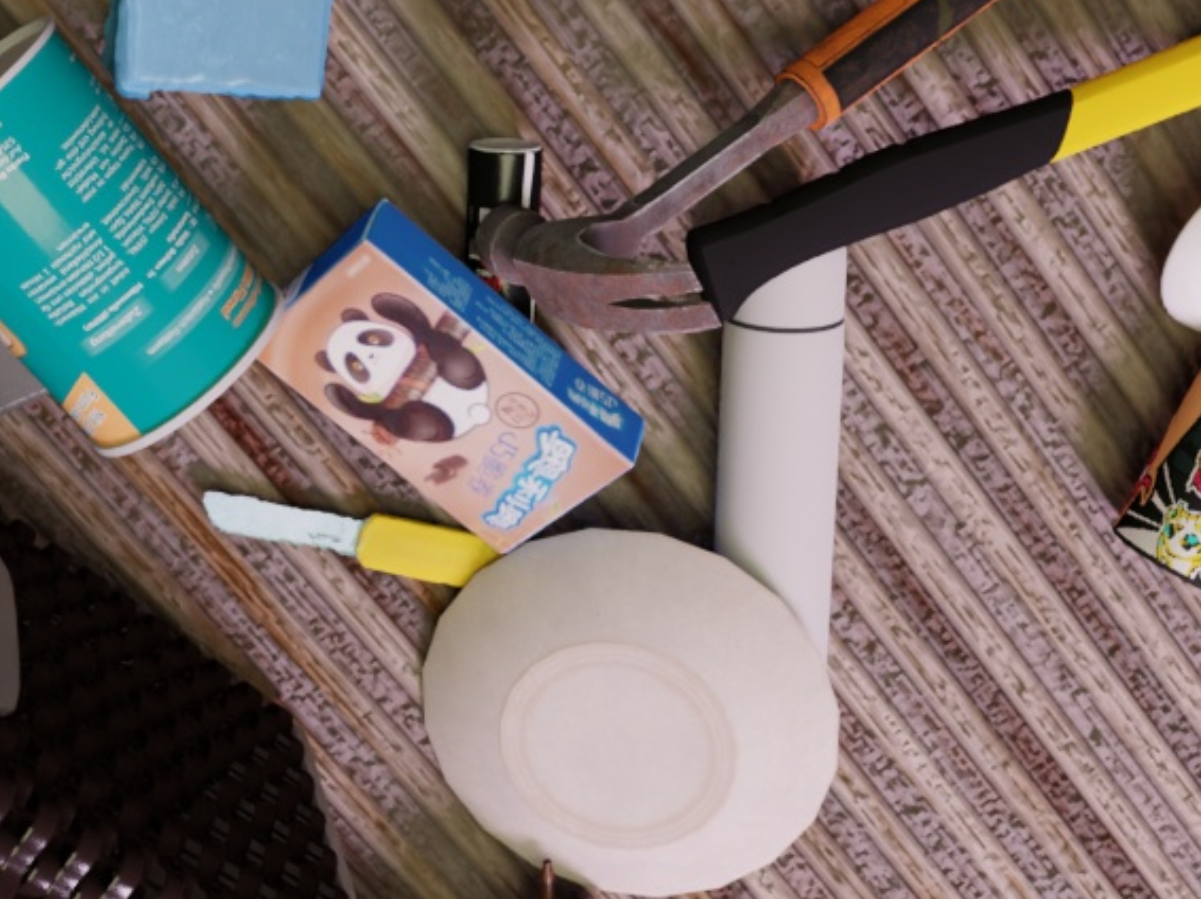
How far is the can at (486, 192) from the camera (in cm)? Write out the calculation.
Edges: (527, 138), (524, 318)
Real span across the line of sight ≈ 7.7 cm
Span in pixels = √((527 − 524)² + (318 − 138)²) = 180 px
Focal length ≈ 1950 px
Depth = focal length × real span ÷ span in pixels = 1950 × 7.7 ÷ 180 = 83.4 cm
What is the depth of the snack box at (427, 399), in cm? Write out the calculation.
Edges: (312, 262), (596, 494)
Real span across the line of sight ≈ 15.5 cm
Span in pixels = √((596 − 312)² + (494 − 262)²) = 367 px
Depth = focal length × real span ÷ span in pixels = 1950 × 15.5 ÷ 367 = 82.4 cm
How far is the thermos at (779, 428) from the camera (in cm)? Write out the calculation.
Edges: (840, 250), (821, 656)
Real span across the line of sight ≈ 17.9 cm
Span in pixels = √((840 − 821)² + (656 − 250)²) = 406 px
Depth = focal length × real span ÷ span in pixels = 1950 × 17.9 ÷ 406 = 86.0 cm
